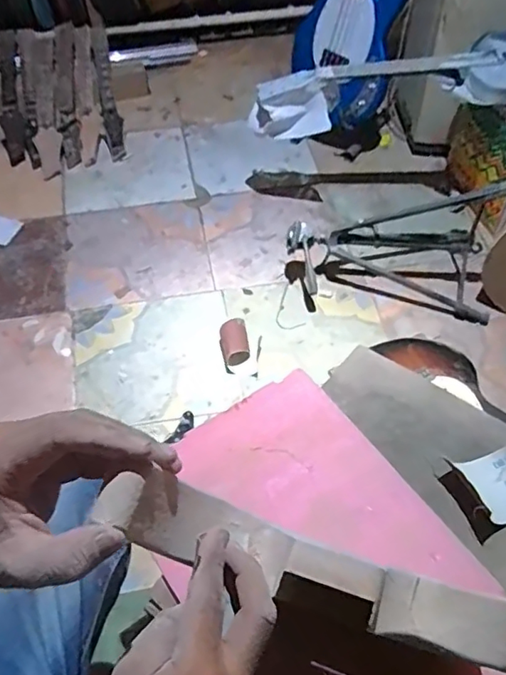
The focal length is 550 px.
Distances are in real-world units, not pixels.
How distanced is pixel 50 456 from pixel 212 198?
1582 mm

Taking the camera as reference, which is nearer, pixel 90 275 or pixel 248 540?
pixel 248 540

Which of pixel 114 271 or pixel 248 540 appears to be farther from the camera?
pixel 114 271

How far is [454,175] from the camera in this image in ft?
5.538

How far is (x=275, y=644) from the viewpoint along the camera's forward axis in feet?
1.867

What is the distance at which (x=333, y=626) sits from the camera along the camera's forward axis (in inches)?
22.43

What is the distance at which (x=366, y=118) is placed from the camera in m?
1.871

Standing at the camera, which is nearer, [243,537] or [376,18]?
[243,537]

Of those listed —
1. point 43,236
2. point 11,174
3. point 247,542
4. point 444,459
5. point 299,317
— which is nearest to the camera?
point 247,542

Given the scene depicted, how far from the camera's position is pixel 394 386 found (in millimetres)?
812

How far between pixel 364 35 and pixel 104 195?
876mm

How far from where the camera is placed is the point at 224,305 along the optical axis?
149.5 cm

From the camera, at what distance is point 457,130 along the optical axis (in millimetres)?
1751

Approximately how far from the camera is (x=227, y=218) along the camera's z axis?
5.655 feet

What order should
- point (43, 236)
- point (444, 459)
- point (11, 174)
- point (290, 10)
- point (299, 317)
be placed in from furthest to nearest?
point (290, 10) > point (11, 174) > point (43, 236) > point (299, 317) > point (444, 459)

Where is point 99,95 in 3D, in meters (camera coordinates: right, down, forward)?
(-0.486, -0.731, 1.995)

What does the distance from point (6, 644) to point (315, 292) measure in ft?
3.871

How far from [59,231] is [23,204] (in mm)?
159

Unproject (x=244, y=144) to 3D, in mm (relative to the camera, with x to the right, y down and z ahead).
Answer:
(-24, -572, 1925)

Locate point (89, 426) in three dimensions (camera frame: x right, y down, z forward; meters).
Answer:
(-0.080, 0.046, 0.267)

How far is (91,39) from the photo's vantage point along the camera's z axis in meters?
2.194

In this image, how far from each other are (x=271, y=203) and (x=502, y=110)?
2.091ft

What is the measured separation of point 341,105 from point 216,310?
78.2cm
